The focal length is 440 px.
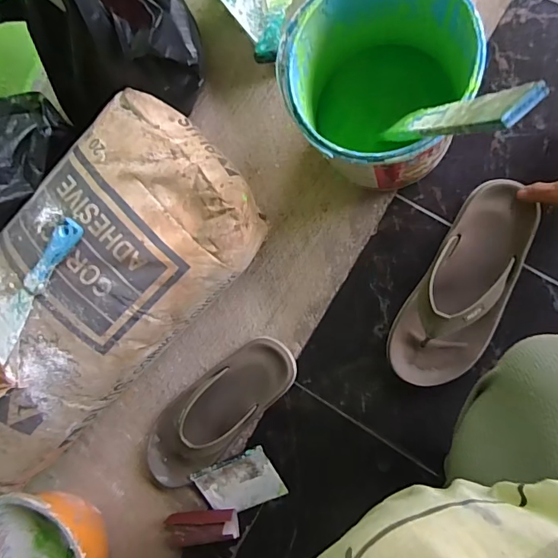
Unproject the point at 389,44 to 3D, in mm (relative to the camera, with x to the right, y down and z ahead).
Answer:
(133, -283, 527)

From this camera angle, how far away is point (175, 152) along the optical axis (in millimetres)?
535

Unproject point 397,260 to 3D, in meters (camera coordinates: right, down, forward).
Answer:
(0.163, -0.025, 0.595)

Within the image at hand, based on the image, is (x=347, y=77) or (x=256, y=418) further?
(x=256, y=418)

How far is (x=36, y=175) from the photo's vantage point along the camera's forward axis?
0.565 metres

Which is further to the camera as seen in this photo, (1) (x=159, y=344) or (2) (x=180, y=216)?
(1) (x=159, y=344)

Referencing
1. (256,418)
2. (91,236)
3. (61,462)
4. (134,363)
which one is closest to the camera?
(91,236)

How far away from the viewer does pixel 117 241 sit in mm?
529

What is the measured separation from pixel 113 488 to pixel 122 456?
2.21 inches

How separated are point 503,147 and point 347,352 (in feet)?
1.127

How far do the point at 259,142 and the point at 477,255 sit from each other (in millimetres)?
343

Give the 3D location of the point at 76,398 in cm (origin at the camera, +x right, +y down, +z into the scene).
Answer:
(-26.8, 15.9, 58.3)

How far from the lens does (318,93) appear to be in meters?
0.556

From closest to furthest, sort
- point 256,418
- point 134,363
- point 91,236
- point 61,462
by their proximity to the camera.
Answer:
point 91,236
point 134,363
point 256,418
point 61,462

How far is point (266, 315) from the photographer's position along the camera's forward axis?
0.648 m

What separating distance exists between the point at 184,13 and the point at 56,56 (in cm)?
17.6

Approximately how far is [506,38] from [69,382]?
72.1cm

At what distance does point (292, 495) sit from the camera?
0.650 meters

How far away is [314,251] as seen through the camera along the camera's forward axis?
2.057 ft

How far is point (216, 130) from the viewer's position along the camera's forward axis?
664mm

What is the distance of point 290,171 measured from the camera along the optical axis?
63.6cm

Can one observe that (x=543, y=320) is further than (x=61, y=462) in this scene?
No

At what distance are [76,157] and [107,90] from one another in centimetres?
9.2
